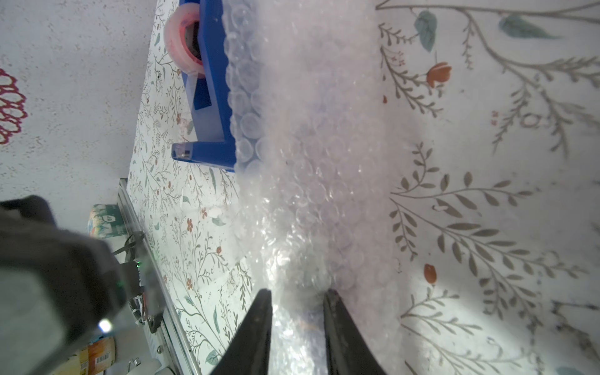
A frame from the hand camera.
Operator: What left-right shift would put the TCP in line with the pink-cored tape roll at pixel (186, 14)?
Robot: Left by 3.3 in.
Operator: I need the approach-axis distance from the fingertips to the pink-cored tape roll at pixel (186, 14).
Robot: 5.0 in.
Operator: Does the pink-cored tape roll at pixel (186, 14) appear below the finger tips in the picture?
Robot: No.
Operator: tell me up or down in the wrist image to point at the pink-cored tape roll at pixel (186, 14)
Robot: Up.
